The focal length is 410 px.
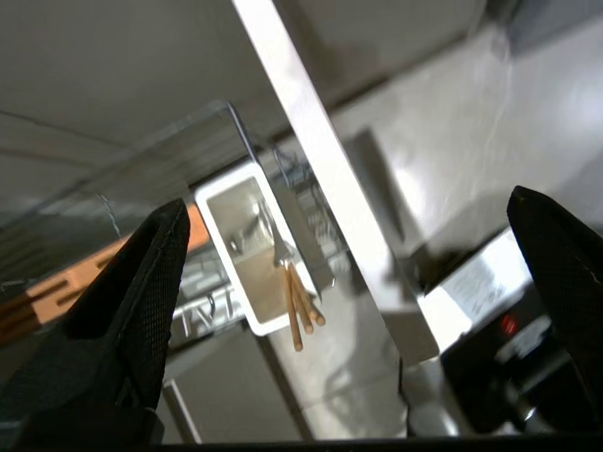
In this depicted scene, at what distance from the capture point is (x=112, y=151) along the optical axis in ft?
2.124

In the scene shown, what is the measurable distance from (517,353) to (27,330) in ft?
2.316

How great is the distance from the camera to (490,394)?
0.686 meters

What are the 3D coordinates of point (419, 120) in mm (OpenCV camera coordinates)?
(269, -242, 933)

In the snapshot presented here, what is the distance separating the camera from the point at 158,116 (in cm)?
61.4

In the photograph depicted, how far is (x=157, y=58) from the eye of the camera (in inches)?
19.52

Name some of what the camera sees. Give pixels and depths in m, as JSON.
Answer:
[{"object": "chopsticks", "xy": [298, 304], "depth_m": 0.409}, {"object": "white caddy", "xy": [249, 250], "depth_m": 0.431}]

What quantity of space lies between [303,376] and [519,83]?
0.840 m

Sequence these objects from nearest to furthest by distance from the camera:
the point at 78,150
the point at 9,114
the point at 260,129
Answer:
the point at 9,114 → the point at 78,150 → the point at 260,129

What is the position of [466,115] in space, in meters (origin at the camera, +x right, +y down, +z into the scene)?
(0.369, -0.247, 0.907)

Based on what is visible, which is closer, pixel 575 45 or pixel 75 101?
pixel 75 101

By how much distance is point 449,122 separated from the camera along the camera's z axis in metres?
0.916

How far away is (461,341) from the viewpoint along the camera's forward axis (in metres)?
0.672

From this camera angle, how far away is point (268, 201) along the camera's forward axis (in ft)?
1.362

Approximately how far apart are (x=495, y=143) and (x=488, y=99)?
9.9cm

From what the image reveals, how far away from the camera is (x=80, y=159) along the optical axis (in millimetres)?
626

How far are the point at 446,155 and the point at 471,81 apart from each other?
17.2cm

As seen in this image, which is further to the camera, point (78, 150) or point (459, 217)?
point (459, 217)
